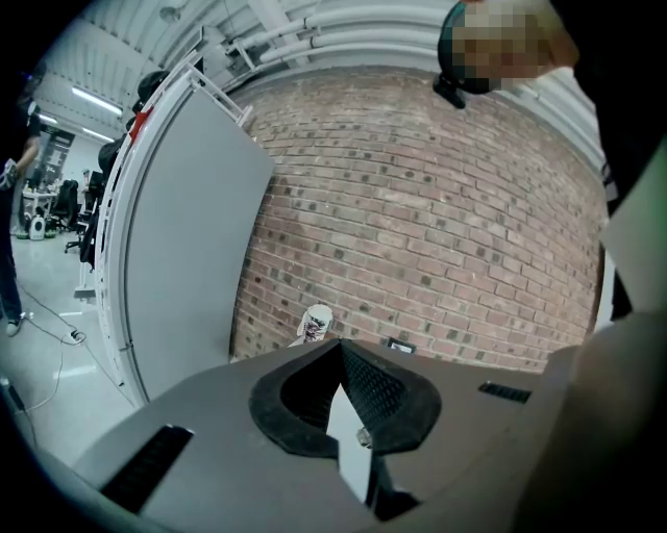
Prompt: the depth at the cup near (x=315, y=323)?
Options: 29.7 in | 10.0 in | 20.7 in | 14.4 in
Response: 20.7 in

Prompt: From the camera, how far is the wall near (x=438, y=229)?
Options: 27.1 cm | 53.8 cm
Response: 53.8 cm

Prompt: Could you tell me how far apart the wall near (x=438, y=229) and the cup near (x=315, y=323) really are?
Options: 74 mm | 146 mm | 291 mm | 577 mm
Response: 577 mm

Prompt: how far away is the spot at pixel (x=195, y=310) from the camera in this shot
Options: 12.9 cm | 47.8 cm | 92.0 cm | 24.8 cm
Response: 47.8 cm

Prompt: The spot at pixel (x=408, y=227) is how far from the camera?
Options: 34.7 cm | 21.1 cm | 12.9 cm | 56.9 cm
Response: 56.9 cm

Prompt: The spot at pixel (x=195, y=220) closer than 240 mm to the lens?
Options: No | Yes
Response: No

